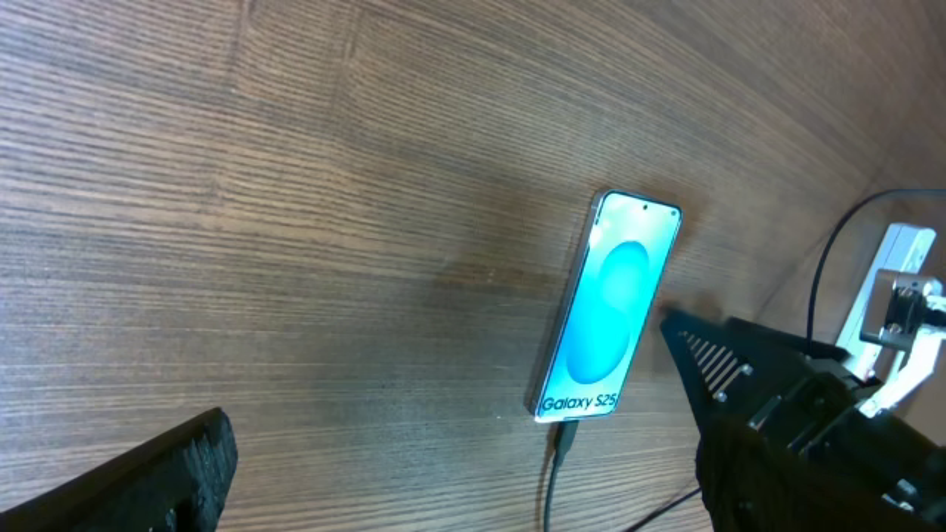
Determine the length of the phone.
143 millimeters
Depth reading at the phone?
274 millimeters
